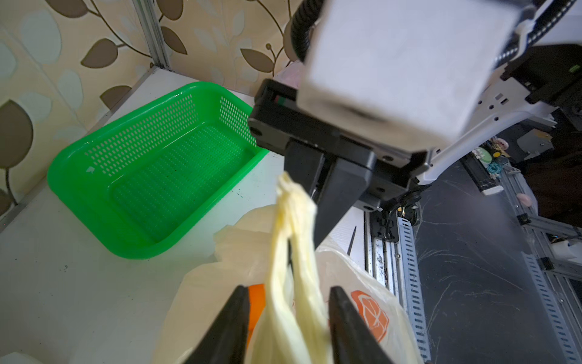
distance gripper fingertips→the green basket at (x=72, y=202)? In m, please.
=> 0.427 meters
